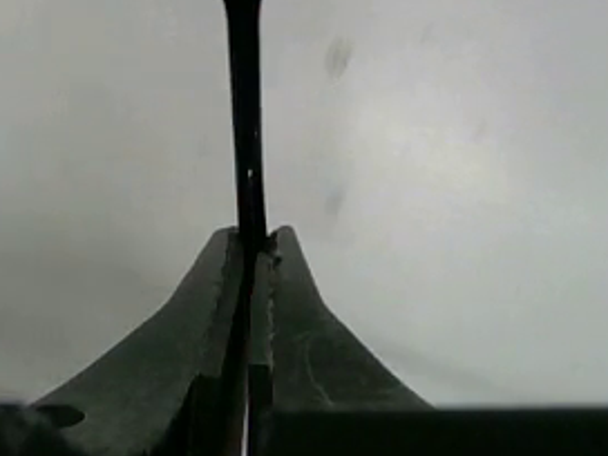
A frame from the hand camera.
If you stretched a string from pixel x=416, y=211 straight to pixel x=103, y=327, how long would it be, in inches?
4.6 inches
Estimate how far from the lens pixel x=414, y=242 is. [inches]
11.1 inches
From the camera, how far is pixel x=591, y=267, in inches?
11.0 inches
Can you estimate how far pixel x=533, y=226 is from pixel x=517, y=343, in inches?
1.7 inches
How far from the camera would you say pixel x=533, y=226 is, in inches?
10.8 inches
